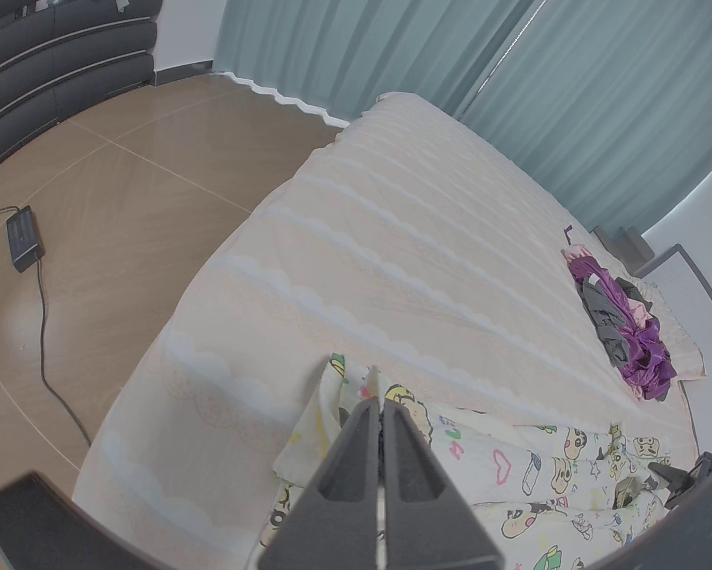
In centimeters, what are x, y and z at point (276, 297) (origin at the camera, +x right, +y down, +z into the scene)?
(-5.8, 0.9, 18.0)

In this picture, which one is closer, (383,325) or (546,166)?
(383,325)

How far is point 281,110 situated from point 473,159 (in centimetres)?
123.0

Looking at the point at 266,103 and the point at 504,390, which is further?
the point at 266,103

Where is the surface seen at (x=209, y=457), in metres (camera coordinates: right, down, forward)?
(-0.079, 0.091, 0.109)

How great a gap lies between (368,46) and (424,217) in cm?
140.3

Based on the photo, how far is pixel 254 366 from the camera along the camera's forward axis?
14.7 centimetres

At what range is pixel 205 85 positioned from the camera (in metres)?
1.136

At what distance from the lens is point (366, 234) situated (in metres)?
0.254

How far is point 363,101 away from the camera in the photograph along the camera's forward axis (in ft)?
4.189

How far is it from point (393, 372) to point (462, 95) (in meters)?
1.511

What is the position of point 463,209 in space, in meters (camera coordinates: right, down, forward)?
(0.180, -0.128, 0.387)

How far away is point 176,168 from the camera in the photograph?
2.406ft

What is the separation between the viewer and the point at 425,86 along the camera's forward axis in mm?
1109

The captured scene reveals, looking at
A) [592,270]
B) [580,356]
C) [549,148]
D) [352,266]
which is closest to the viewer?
[352,266]

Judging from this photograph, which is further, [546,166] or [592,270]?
[546,166]

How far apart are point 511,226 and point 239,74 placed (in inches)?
74.00

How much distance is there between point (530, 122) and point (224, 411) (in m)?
1.704

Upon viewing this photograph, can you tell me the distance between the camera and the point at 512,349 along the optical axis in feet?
0.795

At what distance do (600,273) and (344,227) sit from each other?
1.977ft

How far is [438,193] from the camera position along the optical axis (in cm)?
38.1

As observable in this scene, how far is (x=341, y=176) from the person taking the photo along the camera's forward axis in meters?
0.304

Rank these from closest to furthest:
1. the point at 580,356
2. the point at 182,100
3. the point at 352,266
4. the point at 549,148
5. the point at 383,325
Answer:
the point at 383,325, the point at 352,266, the point at 580,356, the point at 182,100, the point at 549,148
